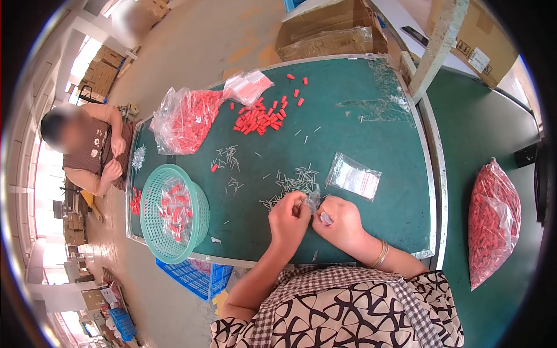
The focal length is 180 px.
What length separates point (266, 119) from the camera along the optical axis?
0.449m

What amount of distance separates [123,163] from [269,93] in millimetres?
853

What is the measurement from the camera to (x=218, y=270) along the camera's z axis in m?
1.010

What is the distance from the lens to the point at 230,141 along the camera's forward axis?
47.9cm

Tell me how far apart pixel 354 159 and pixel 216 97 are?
1.486ft

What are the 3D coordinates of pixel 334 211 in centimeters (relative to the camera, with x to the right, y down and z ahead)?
(9.3, 4.9, 28.4)

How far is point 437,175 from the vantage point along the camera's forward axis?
307mm

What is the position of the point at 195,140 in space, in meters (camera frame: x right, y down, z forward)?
(-0.253, -0.126, 0.499)

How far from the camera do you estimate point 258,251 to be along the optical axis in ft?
1.383

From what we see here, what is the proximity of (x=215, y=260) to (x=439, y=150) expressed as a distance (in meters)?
0.673

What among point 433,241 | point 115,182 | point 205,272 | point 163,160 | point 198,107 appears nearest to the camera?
point 433,241

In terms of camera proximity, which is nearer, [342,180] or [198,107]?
[342,180]

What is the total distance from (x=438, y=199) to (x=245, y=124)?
544 millimetres

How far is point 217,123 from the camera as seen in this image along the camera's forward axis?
0.502m

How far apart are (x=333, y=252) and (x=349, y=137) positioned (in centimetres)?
26.6

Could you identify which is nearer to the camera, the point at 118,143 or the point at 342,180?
the point at 342,180

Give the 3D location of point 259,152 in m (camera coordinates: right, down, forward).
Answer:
(-0.046, -0.074, 0.447)

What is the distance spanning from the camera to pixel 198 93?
50.5 centimetres

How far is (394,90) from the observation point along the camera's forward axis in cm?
36.5

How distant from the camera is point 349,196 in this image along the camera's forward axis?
1.220 feet

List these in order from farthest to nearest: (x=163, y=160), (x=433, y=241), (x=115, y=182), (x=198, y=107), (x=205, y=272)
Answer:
(x=205, y=272) > (x=115, y=182) > (x=163, y=160) > (x=198, y=107) > (x=433, y=241)

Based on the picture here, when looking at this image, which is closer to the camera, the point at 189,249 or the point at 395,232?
the point at 395,232

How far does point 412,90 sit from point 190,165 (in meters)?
0.706
